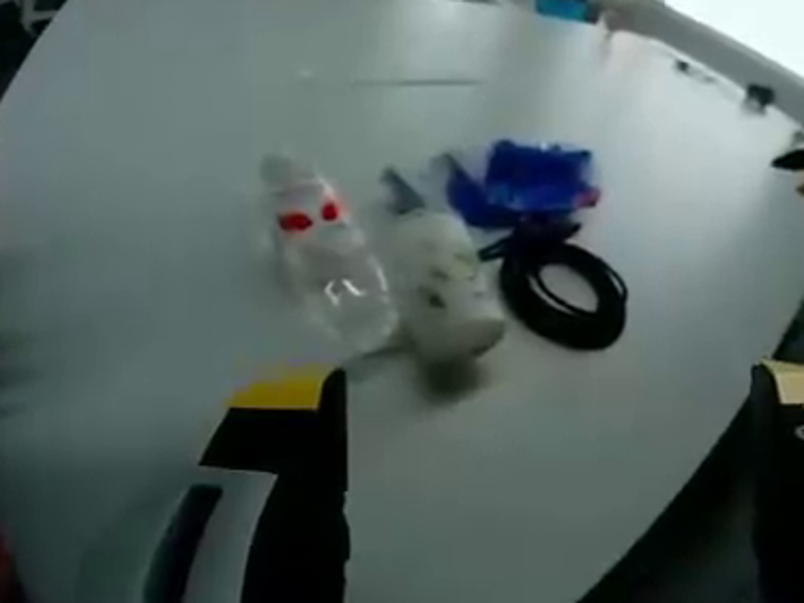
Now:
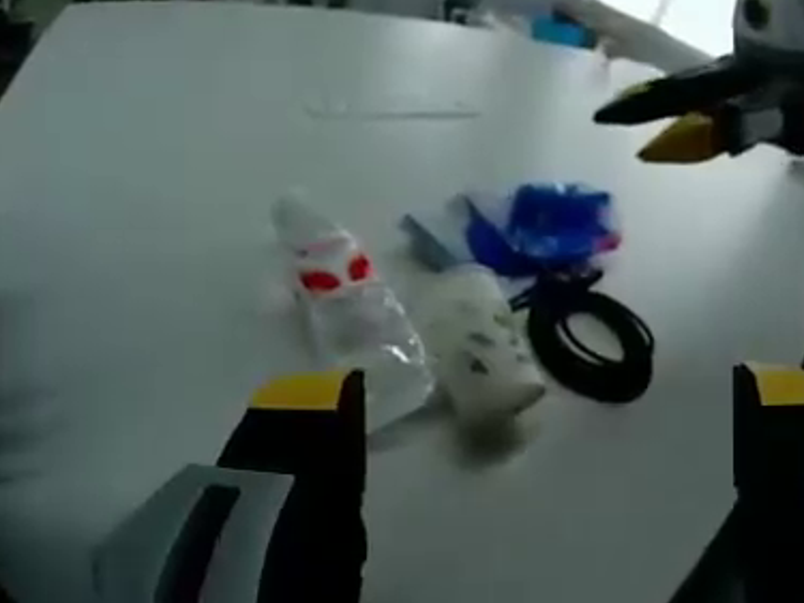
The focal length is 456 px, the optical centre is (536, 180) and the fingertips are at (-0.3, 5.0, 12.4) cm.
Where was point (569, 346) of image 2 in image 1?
[541, 296]
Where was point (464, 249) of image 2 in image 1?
[443, 203]
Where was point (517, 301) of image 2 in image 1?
[490, 251]
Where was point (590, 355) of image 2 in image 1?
[563, 305]
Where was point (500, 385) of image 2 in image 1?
[460, 322]
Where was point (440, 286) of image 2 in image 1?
[404, 225]
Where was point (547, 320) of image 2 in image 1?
[520, 270]
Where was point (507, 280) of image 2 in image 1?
[481, 230]
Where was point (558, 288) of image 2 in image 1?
[534, 241]
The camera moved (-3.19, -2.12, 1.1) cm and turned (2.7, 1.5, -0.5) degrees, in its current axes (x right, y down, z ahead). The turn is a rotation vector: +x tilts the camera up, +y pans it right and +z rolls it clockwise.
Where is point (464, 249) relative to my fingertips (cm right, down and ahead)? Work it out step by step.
Match in image 1: (443, 203)
Lens distortion: small
With the camera's turn undone = (443, 203) rotated by (-2.7, -1.5, 0.5) degrees = (430, 224)
Disparity in x = 430 - 464 = -34 px
Pixels from centre = 430 - 536 = -106 px
Depth = (focal length * move right - pixels from centre * move ahead) / disparity = (456 * (-3.19) - (-106) * 1.1) / (-34) = (-1454.64 - (-116.6)) / (-34) = -1338.04 / (-34) = 39.4 cm
Right of the camera ≈ -6.3 cm
Down from the camera ≈ 6.0 cm
Offset = (right, down, depth) - fingertips = (-6.3, 6.0, 39.4) - (-0.3, 5.0, 12.4) = (-6.0, 1.0, 27.0) cm
Is that point where the fingertips would close? no
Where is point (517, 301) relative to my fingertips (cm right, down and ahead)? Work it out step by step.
Match in image 1: (490, 251)
Lens distortion: small
With the camera's turn undone = (490, 251) rotated by (-2.7, -1.5, 0.5) degrees = (477, 273)
Disparity in x = 477 - 517 = -40 px
Pixels from centre = 477 - 536 = -59 px
Depth = (focal length * move right - pixels from centre * move ahead) / disparity = (456 * (-3.19) - (-59) * 1.1) / (-40) = (-1454.64 - (-64.9)) / (-40) = -1389.74 / (-40) = 34.7 cm
Right of the camera ≈ -1.5 cm
Down from the camera ≈ 9.4 cm
Offset = (right, down, depth) - fingertips = (-1.5, 9.4, 34.7) - (-0.3, 5.0, 12.4) = (-1.2, 4.4, 22.3) cm
Is that point where the fingertips would close? no
